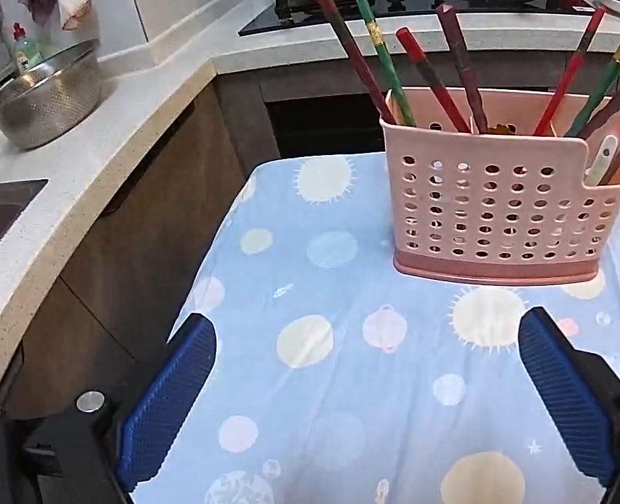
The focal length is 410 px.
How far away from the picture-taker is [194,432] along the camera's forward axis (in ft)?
0.939

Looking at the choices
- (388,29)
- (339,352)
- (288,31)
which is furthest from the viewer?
(288,31)

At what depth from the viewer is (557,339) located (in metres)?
0.090

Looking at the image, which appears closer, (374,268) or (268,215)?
(374,268)

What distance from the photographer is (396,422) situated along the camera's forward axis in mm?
263

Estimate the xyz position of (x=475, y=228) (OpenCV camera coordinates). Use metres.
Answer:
(0.121, -0.016, 0.286)

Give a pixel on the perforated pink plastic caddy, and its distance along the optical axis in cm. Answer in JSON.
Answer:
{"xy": [508, 208], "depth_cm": 26.1}

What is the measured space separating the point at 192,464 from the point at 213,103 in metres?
0.683

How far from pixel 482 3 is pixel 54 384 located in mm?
962

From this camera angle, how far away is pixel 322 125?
31.69 inches

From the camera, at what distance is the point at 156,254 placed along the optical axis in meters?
0.626

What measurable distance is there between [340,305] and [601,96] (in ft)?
0.819

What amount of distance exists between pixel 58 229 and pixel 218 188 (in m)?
0.427

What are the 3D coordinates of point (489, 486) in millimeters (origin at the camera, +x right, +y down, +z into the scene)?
(106, 154, 215)

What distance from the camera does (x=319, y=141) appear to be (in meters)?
0.839

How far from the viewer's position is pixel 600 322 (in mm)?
265

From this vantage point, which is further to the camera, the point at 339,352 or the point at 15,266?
the point at 15,266

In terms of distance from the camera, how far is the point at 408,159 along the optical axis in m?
0.268
